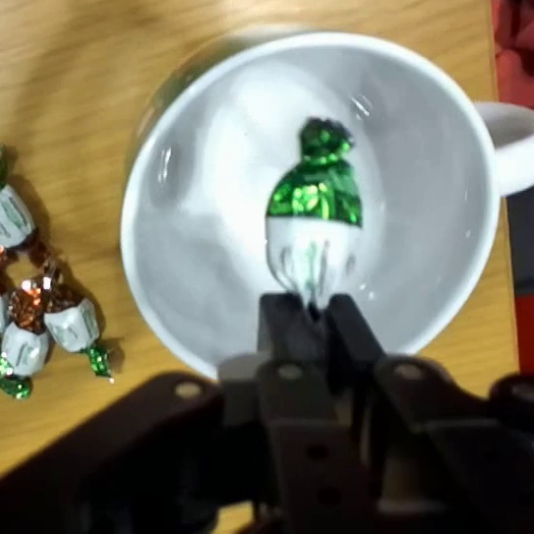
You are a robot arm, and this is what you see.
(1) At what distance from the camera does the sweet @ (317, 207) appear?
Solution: approximately 17.5 centimeters
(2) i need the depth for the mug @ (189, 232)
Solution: approximately 27.1 centimeters
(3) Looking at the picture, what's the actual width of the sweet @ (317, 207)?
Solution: approximately 2.4 centimeters
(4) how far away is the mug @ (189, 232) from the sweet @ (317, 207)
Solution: approximately 10.1 centimeters
